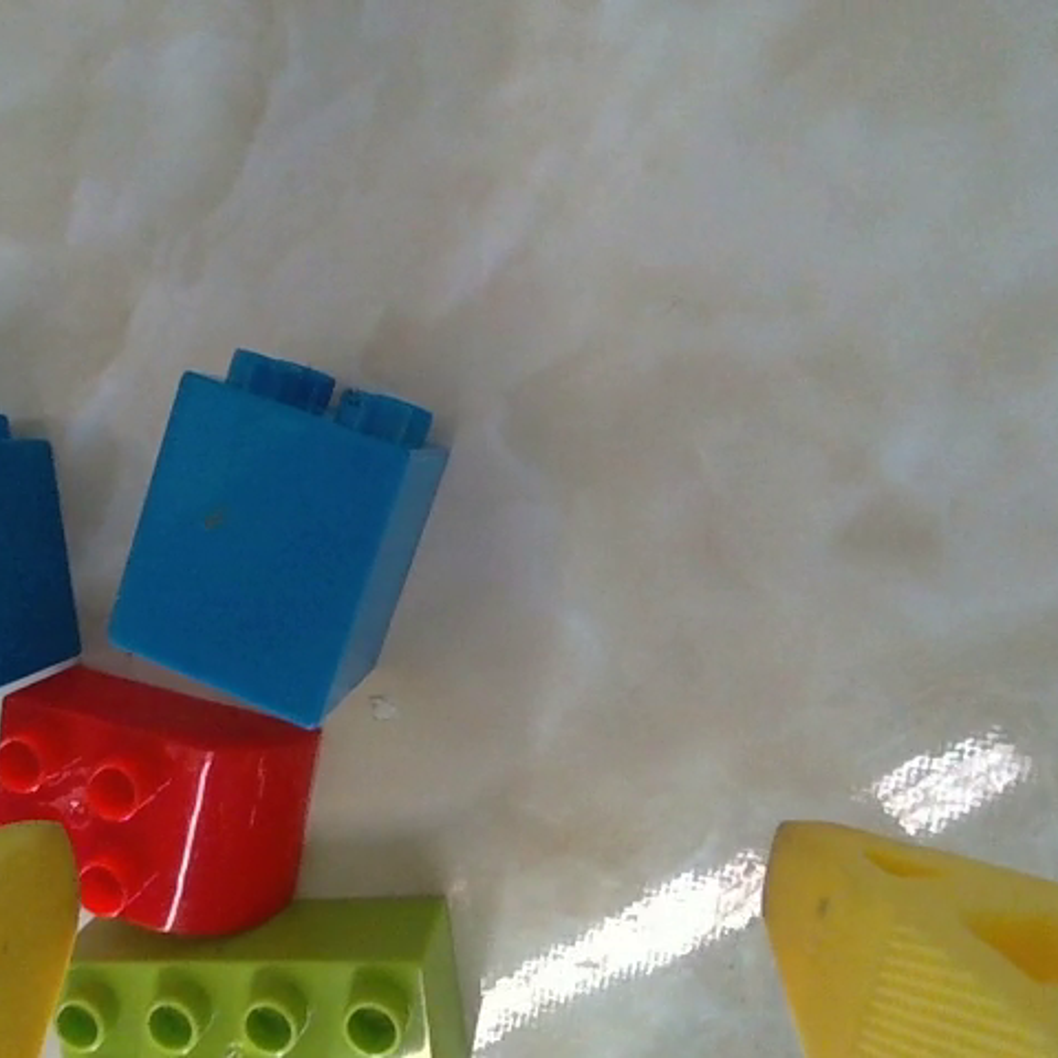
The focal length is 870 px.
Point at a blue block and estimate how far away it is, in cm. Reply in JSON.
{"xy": [287, 505], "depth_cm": 11.2}
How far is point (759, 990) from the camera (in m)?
0.136
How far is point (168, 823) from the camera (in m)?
0.130
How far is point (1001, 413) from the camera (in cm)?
12.1
